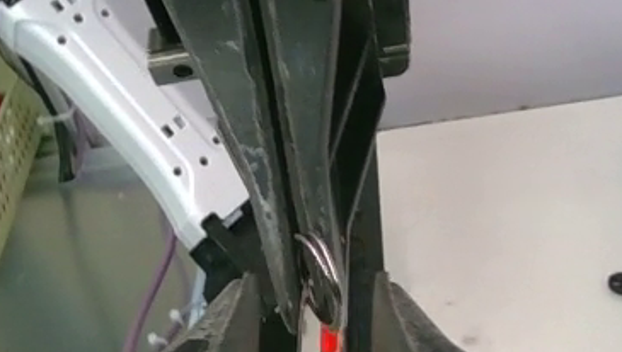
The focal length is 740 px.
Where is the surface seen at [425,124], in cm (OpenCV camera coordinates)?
(11.6, -5.1, 74.7)

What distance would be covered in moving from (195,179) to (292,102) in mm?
311

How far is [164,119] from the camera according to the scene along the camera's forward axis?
0.471m

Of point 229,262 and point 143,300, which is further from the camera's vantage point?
point 143,300

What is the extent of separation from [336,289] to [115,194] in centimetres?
63.2

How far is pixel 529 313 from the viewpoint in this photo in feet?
1.808

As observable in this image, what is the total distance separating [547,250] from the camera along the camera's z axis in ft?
1.945

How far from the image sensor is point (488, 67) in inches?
30.45

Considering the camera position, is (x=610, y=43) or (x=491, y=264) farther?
(x=610, y=43)

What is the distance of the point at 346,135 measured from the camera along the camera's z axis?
203 millimetres

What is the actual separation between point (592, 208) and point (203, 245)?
34.2 cm

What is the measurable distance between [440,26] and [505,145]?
140 mm

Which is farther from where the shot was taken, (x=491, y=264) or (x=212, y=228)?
(x=491, y=264)

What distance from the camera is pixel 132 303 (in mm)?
643

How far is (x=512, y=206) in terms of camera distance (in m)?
0.638

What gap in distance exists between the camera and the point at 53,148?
0.846 meters

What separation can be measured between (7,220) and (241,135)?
0.652 metres

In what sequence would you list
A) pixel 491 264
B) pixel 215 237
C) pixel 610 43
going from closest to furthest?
1. pixel 215 237
2. pixel 491 264
3. pixel 610 43

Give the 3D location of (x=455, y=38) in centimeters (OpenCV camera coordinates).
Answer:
(14.7, -14.0, 75.3)

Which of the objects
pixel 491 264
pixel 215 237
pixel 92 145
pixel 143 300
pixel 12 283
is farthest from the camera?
pixel 92 145

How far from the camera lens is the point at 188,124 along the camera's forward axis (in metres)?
0.477

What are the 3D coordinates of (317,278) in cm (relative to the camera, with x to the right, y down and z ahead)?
(0.2, 2.4, 17.0)

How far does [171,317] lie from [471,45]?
40.3 centimetres
